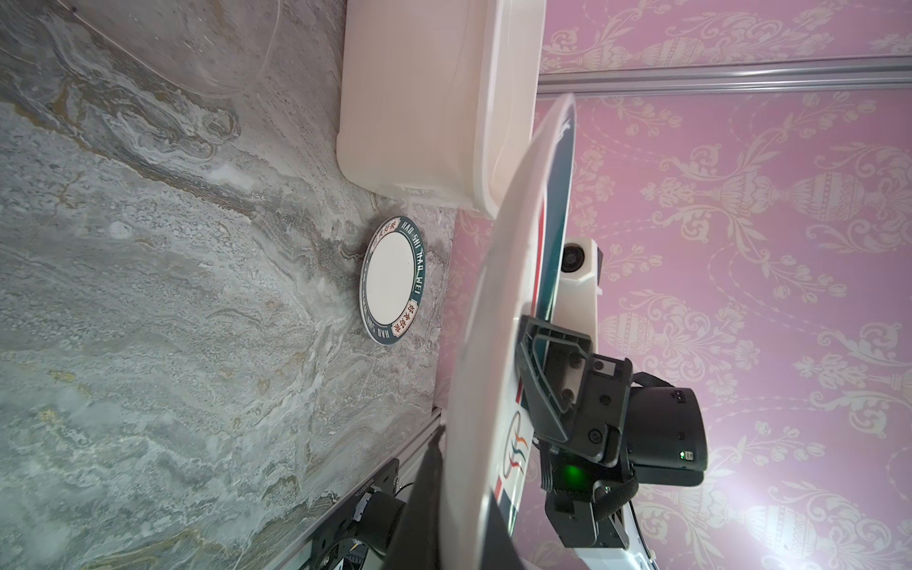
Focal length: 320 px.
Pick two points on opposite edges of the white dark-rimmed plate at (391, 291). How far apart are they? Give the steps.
Actual size ≈ 17.9 cm
Edge pixels: (386, 344), (398, 216)
Apparent size = √((398 − 386)² + (344 − 216)²) = 129 px
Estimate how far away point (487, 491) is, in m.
0.07
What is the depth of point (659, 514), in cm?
63.6
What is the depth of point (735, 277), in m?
0.60
